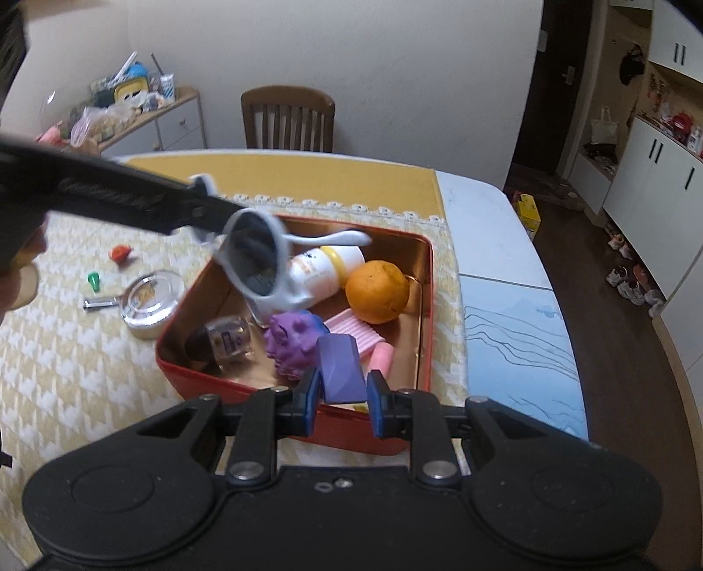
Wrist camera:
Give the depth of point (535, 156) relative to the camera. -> It's about 92.6 in away.
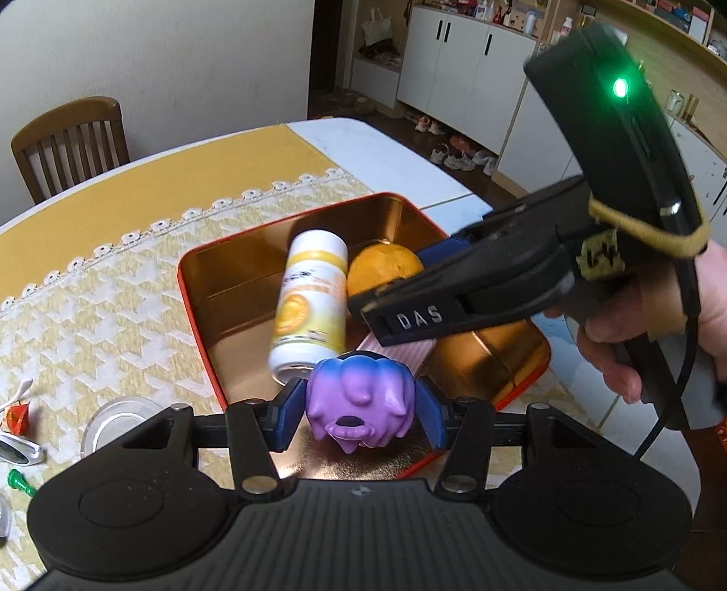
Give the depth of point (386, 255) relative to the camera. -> It's about 8.9 in away.
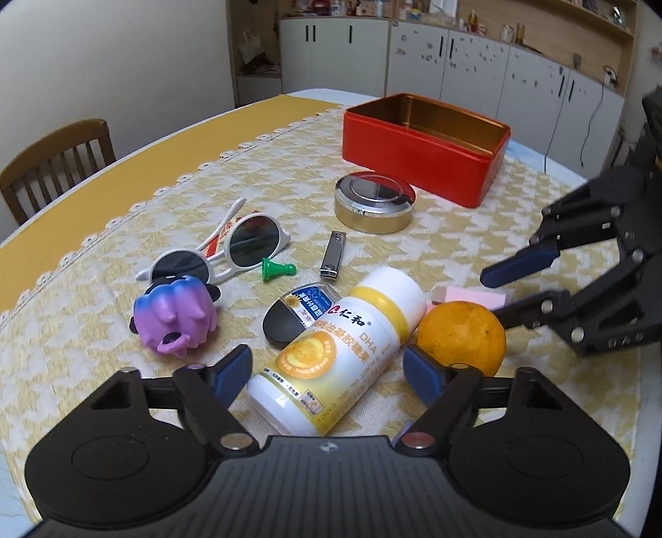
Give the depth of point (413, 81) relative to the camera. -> It's about 69.7 in away.
